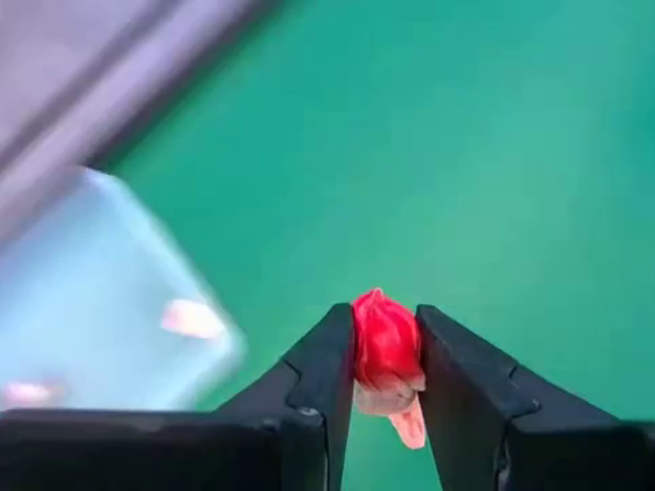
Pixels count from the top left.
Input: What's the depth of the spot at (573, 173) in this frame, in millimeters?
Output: Around 341 mm.
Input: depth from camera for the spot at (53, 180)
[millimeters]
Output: About 427 mm from the camera.
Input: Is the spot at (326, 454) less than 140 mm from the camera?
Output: yep
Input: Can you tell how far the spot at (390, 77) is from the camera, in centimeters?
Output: Roughly 39.9 cm.
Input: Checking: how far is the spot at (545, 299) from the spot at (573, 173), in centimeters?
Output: roughly 10.3 cm
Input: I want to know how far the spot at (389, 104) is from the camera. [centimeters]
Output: 39.1 cm from the camera.
